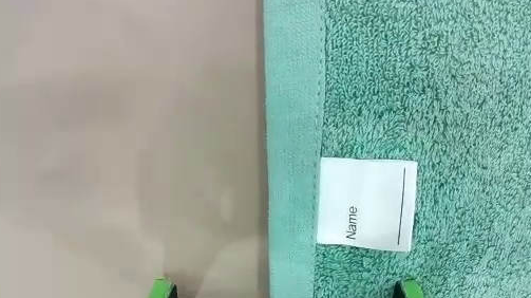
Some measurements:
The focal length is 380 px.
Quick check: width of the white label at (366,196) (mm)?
about 33 mm
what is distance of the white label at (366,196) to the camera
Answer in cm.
about 12.6 cm
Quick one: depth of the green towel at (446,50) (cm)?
about 10.6 cm
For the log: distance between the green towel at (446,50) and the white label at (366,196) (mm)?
about 55 mm
